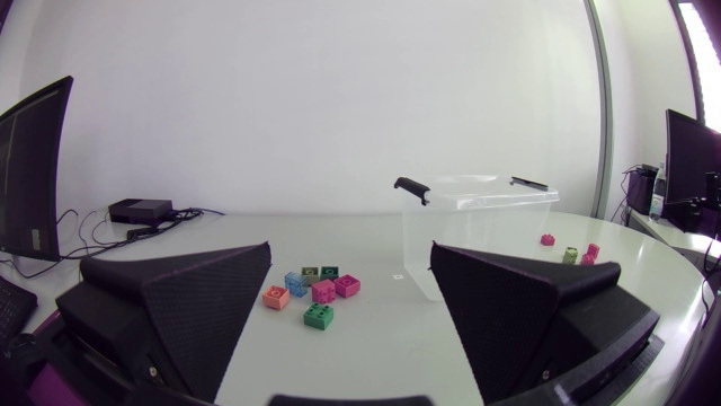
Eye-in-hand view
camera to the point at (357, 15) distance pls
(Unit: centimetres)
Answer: Approx. 70.4 centimetres
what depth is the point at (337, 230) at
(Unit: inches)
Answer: Approx. 26.8 inches
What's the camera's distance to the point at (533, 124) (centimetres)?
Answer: Approx. 83.6 centimetres
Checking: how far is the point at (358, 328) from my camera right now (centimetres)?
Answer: Approx. 30.9 centimetres
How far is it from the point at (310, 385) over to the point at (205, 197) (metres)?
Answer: Approx. 0.732 metres
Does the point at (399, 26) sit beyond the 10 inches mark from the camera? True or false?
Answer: True
